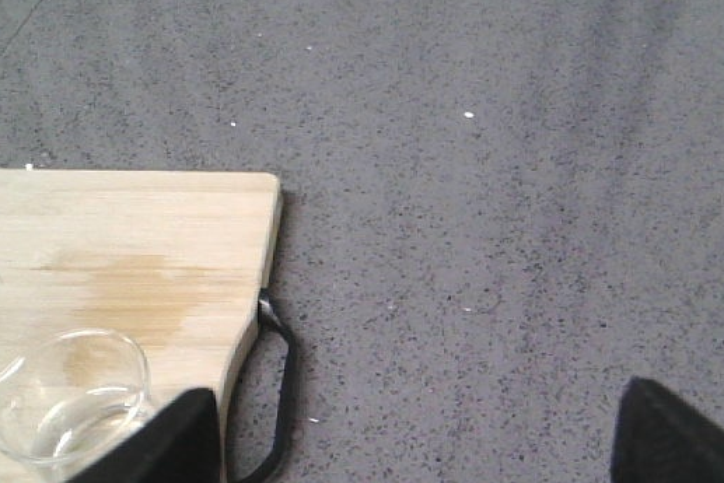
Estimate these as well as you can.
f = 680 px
Q1. How far away is the black strap handle at (275,402) from the hand's fingertips?
(1) 20 centimetres
(2) 31 centimetres
A1. (1) 20 centimetres

